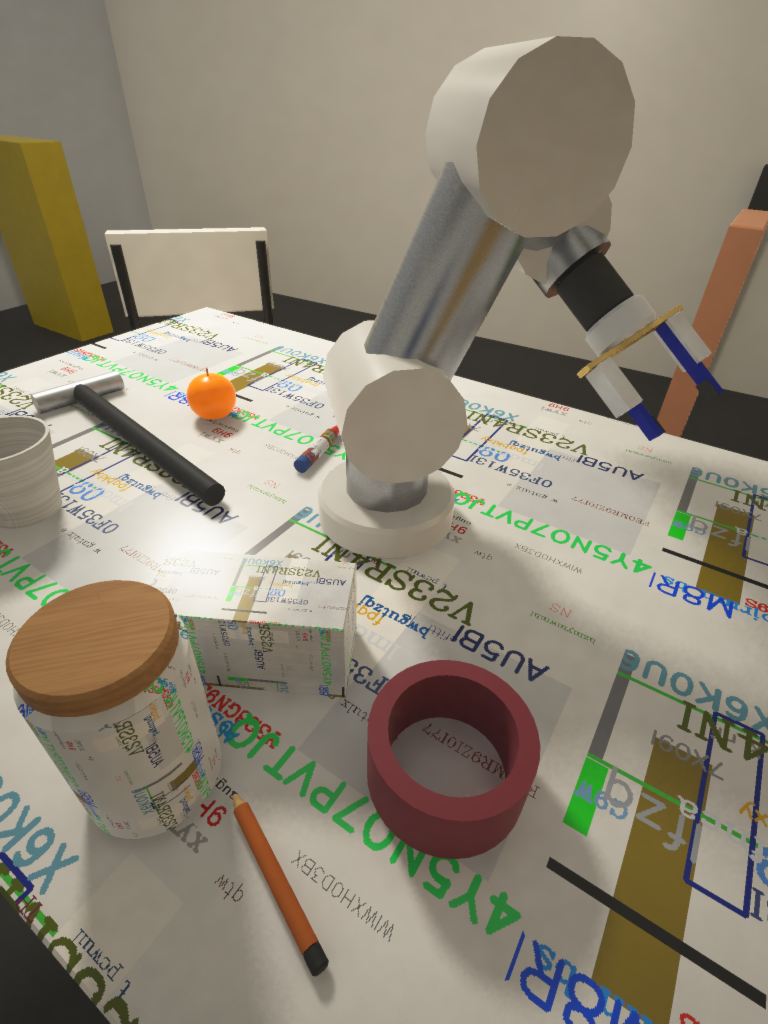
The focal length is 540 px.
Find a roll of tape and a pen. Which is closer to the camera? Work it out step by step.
Roll of tape: at (475, 708), depth ~ 35.7 cm
Pen: at (280, 888), depth ~ 28.4 cm
Compare the depths: 28.4 < 35.7
Closer to the camera: pen
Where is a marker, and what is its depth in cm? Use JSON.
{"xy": [316, 449], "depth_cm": 62.3}
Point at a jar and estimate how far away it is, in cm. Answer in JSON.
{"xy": [118, 705], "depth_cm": 24.3}
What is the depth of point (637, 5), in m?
2.232
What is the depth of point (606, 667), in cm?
41.2
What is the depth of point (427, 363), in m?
0.418
